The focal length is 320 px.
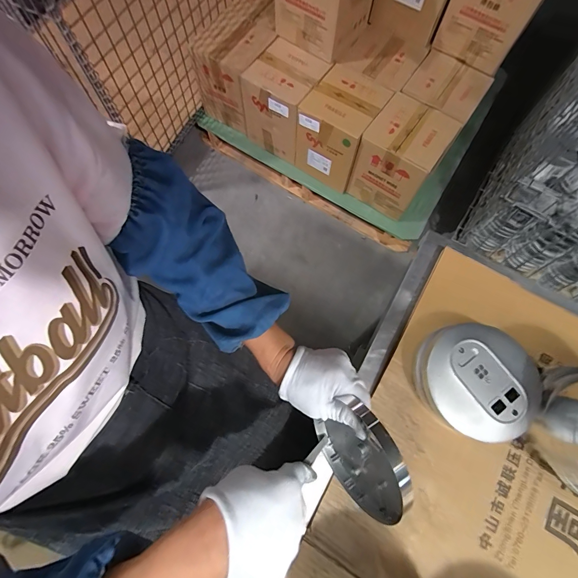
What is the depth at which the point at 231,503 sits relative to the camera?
0.817 feet

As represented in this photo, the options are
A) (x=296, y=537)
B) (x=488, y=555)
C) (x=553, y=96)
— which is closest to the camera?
(x=296, y=537)

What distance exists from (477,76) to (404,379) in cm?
107.5

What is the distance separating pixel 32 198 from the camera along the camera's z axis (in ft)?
0.604

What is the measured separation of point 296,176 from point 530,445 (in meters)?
1.050

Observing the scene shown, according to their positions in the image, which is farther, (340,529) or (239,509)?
(340,529)

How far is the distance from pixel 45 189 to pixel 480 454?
1.639 feet

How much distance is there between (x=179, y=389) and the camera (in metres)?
0.403

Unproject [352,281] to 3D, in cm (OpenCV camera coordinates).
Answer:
(23.3, -2.8, 118.3)

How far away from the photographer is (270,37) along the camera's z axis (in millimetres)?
1057

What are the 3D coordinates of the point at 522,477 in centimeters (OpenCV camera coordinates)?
(27.8, 22.5, 38.3)

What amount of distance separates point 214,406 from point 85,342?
22.4 cm

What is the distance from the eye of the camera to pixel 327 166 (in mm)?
1102

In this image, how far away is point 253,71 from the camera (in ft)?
3.279

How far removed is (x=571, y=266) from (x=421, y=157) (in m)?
0.587

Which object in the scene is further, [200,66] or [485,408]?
[200,66]

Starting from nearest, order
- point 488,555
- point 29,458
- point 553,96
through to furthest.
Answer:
point 29,458 → point 488,555 → point 553,96

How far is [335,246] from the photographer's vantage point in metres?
1.219

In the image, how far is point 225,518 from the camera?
0.788 ft

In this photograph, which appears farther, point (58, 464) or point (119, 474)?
point (119, 474)

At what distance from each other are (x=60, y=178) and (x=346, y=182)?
1.031 metres

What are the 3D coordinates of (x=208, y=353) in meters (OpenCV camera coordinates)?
(-0.106, 0.086, 0.426)

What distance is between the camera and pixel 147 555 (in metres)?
0.228
